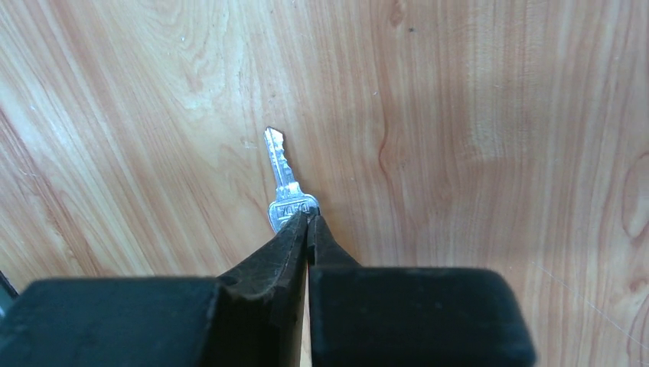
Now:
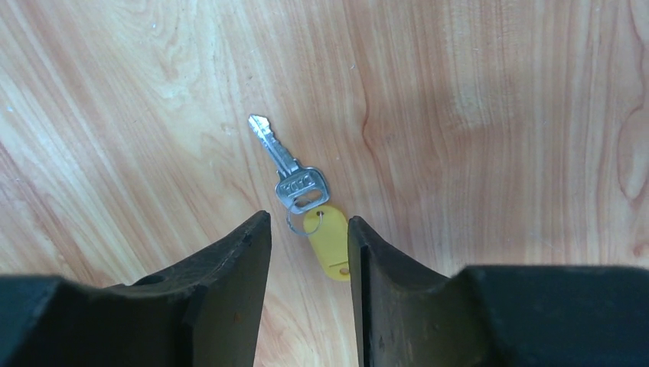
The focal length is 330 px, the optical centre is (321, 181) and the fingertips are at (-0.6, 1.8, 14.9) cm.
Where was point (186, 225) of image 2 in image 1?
[197, 231]
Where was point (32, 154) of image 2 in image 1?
[51, 152]
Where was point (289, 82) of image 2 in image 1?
[312, 103]
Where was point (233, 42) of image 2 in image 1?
[259, 60]
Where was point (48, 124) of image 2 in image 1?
[69, 124]
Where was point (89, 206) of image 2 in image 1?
[103, 206]
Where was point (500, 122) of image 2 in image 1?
[513, 156]
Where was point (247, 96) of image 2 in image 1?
[269, 113]
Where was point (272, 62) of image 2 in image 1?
[297, 82]
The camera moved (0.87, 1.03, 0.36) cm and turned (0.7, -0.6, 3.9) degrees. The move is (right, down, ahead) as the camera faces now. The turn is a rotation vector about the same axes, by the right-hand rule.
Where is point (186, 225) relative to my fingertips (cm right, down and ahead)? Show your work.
In image 1: (197, 231)
Lens distortion: small
Without the rotation = (197, 231) rotated by (-0.7, 0.6, -3.9) degrees = (204, 243)
Parallax in x = 204 - 186 = 18 px
Pixels from centre = 204 - 321 = -117 px
Depth = (focal length * move right - pixels from centre * move ahead) / parallax = (330 * 0.87 - (-117) * 0.36) / 18 = (287.1 - (-42.12)) / 18 = 329.22 / 18 = 18.3 cm
Right of the camera = (x - centre x) * depth / focal length = (186 - 321) * 18.3 / 330 = -7.5 cm
Down from the camera = (y - centre y) * depth / focal length = (225 - 181) * 18.3 / 330 = 2.4 cm
From the fingertips = (right, down, depth) - fingertips = (-7.5, 2.4, 18.3) - (-0.6, 1.8, 14.9) = (-6.9, 0.6, 3.4) cm
Is that point where the fingertips would close? no
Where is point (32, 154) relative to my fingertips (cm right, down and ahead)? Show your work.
In image 1: (51, 152)
Lens distortion: small
Without the rotation = (51, 152) rotated by (-0.7, 0.6, -3.9) degrees = (56, 174)
Parallax in x = 56 - 32 = 24 px
Pixels from centre = 56 - 321 = -265 px
Depth = (focal length * move right - pixels from centre * move ahead) / parallax = (330 * 0.87 - (-265) * 0.36) / 24 = (287.1 - (-95.4)) / 24 = 382.5 / 24 = 15.9 cm
Right of the camera ~ -14.1 cm
Down from the camera ~ -1.4 cm
From the fingertips = (right, down, depth) - fingertips = (-14.1, -1.4, 15.9) - (-0.6, 1.8, 14.9) = (-13.5, -3.2, 1.0) cm
Is that point where the fingertips would close? no
